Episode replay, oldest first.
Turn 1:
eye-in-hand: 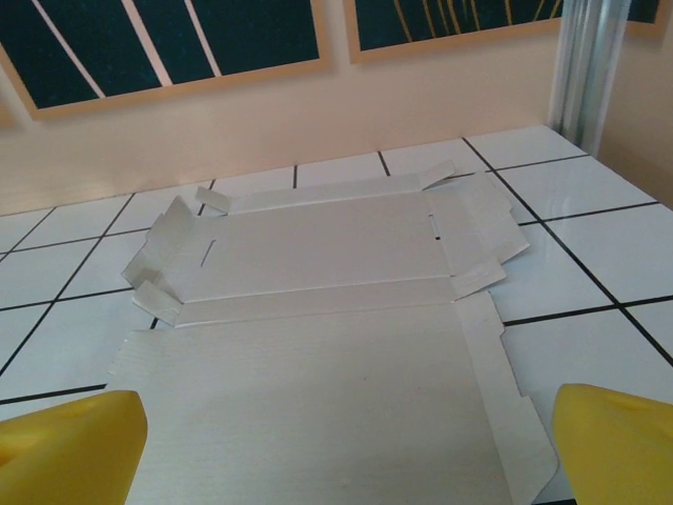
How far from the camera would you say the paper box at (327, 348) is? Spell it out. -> two hundred fifty-three millimetres
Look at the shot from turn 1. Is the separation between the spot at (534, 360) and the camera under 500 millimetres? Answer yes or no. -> yes
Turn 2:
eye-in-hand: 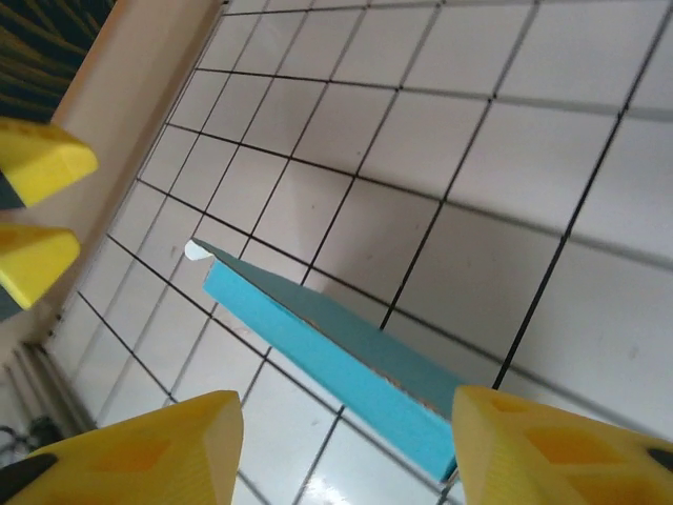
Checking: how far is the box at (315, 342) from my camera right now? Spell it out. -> two hundred twenty-three millimetres
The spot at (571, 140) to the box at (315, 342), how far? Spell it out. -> two hundred forty-seven millimetres
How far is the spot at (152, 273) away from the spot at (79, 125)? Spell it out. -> three hundred nine millimetres
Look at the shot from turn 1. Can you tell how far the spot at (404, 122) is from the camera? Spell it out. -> four hundred seventy-four millimetres
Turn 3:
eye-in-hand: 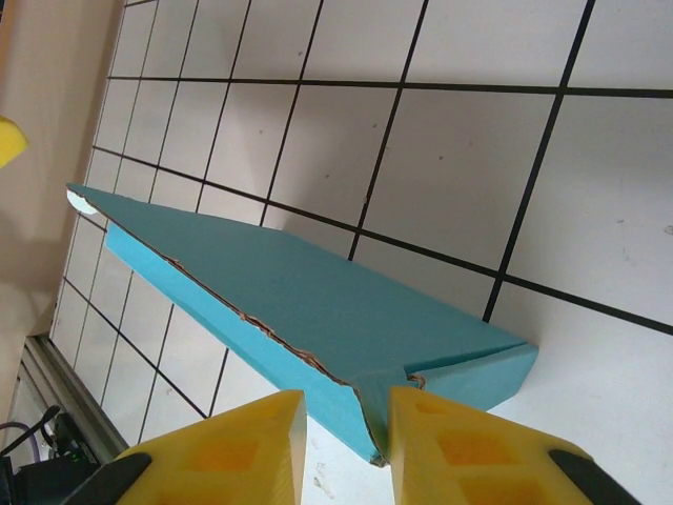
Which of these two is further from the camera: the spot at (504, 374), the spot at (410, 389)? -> the spot at (504, 374)
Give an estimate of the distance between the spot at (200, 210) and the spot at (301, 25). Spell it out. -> one hundred ninety-two millimetres
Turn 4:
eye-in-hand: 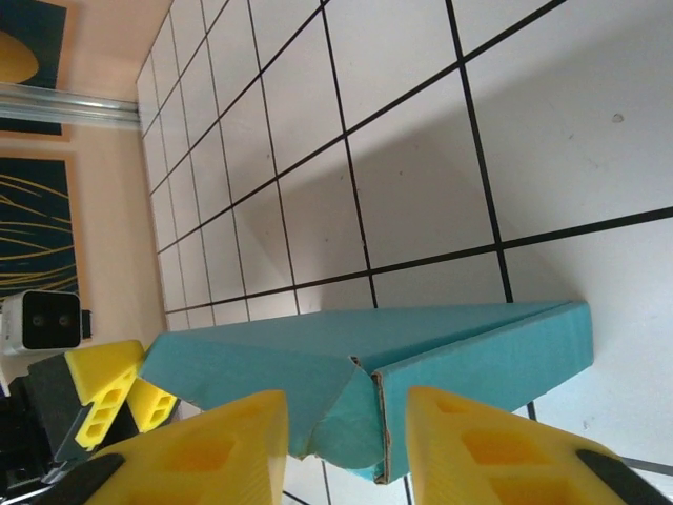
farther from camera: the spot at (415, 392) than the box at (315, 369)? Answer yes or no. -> no
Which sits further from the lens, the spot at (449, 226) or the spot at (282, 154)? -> the spot at (282, 154)
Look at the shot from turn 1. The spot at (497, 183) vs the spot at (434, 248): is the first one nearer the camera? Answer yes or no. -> no
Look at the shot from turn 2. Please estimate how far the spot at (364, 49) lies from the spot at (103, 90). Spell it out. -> four hundred sixty-one millimetres
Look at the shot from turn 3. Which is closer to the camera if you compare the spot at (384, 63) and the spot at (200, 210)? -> the spot at (384, 63)
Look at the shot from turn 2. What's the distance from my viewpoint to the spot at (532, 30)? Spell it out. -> three hundred fifty-six millimetres
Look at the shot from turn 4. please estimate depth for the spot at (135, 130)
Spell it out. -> eight hundred millimetres
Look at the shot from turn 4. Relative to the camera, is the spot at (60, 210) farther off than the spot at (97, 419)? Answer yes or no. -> yes
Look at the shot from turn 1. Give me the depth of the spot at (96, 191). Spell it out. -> four hundred ninety-eight millimetres
